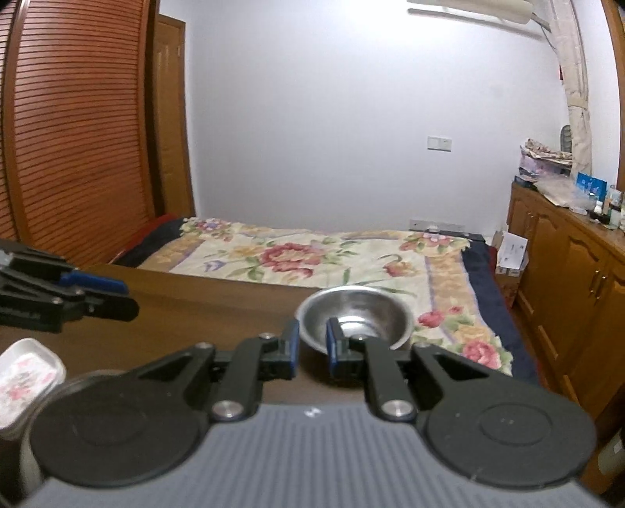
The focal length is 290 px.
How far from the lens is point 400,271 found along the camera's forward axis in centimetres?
102.6

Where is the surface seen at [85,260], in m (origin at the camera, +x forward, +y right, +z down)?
(0.887, -0.912, 0.017)

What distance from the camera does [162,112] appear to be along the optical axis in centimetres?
173.7

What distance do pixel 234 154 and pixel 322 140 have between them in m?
0.70

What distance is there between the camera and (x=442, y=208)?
6.204 feet

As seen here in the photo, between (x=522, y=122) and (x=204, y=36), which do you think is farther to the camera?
(x=204, y=36)

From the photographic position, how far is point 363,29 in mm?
1484

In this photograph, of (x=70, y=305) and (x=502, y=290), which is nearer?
(x=70, y=305)

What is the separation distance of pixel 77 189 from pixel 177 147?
1.33 meters

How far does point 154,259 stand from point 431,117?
1.82 metres

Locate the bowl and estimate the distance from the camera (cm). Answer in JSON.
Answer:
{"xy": [354, 317], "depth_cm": 35.2}

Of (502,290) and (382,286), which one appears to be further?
(502,290)

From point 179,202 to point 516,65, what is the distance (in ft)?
9.10

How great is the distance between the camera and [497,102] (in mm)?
1464

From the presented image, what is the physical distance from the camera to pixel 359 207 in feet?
6.69

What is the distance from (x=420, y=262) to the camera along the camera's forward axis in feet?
3.52

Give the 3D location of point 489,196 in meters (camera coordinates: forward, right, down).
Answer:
(1.753, 1.248, -0.425)

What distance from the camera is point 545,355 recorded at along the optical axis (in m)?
1.04
